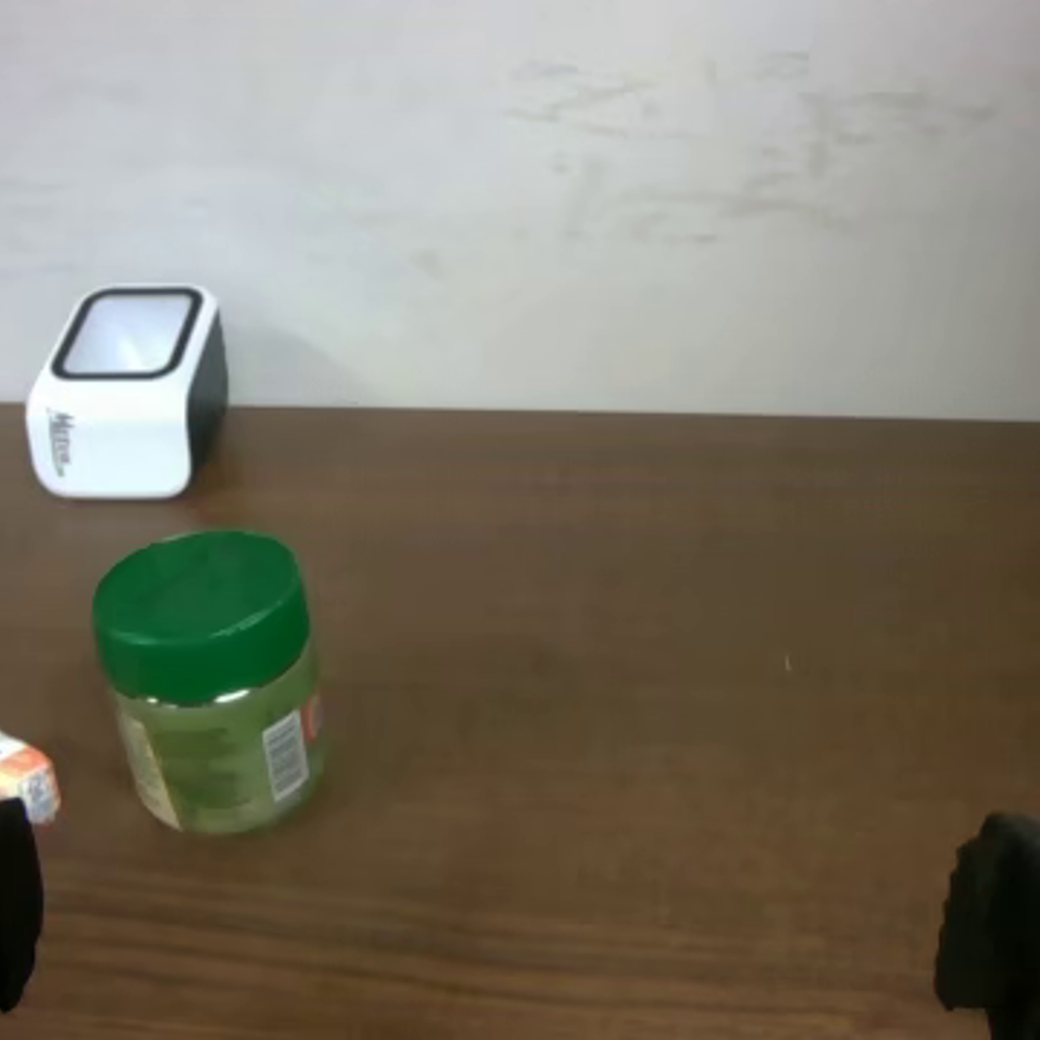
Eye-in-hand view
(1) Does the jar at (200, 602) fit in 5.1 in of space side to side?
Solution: yes
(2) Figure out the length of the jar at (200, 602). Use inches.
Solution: About 4 in, I think.
